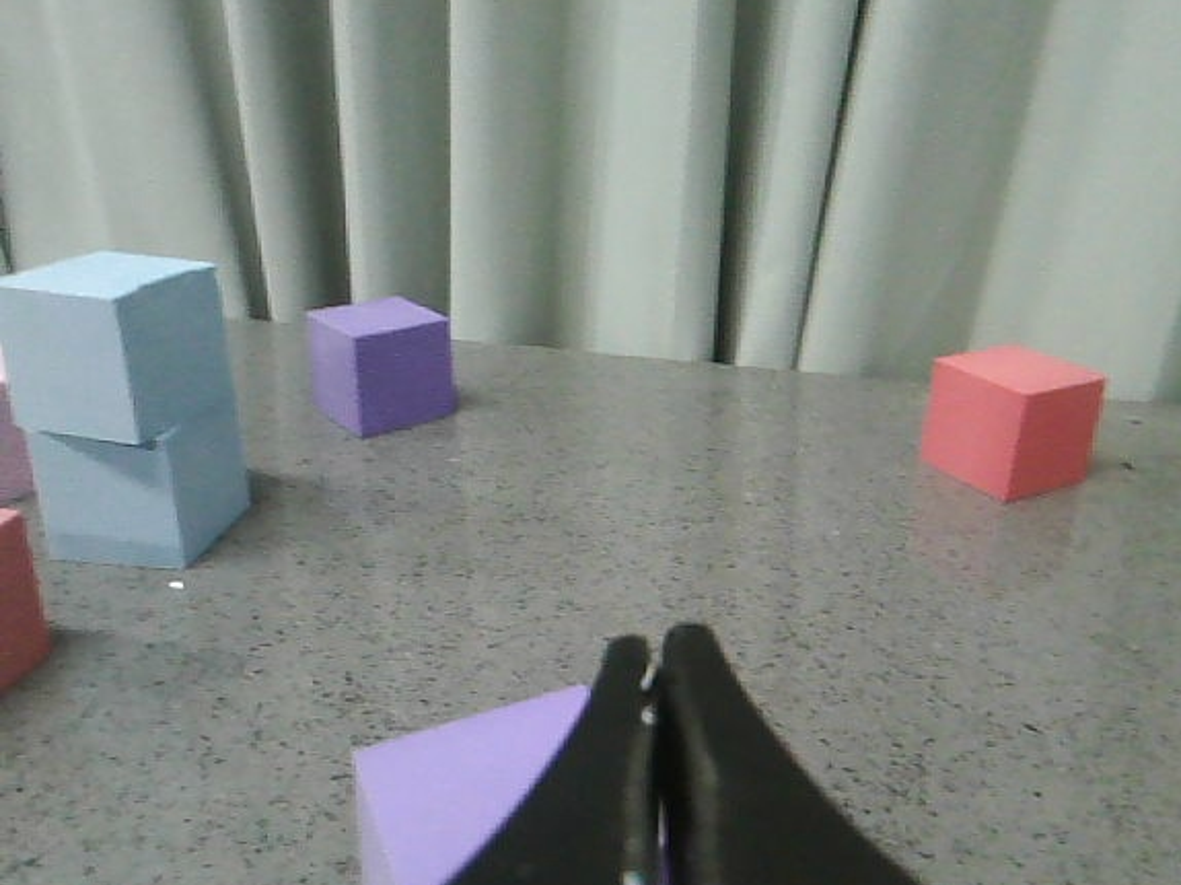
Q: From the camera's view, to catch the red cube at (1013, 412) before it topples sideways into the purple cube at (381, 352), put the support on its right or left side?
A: Left.
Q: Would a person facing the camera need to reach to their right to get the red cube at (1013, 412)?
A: No.
